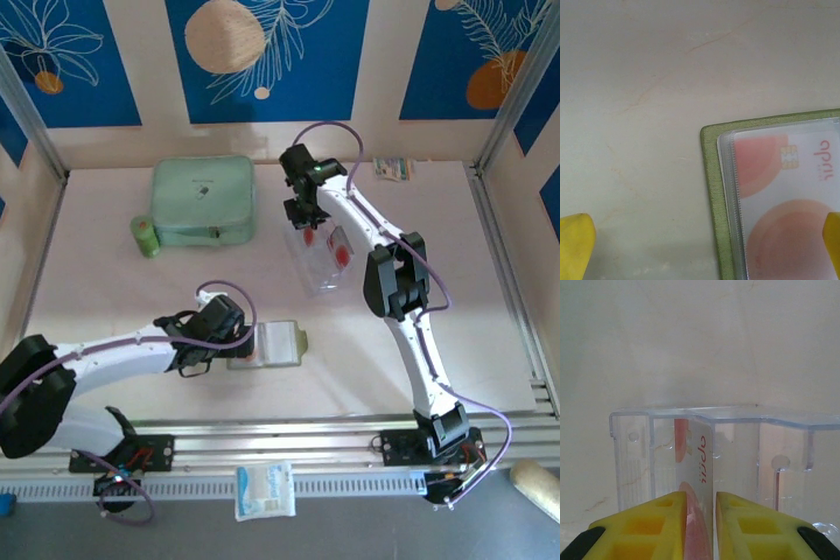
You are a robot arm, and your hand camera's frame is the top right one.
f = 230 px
In its own frame, the gripper should go toward the small chip seen at (789, 157) by 4.0 centimeters to the right and 1.6 centimeters up.
In the gripper's forward direction, the gap from the tips to the small chip seen at (789, 157) measures 2.8 centimeters.
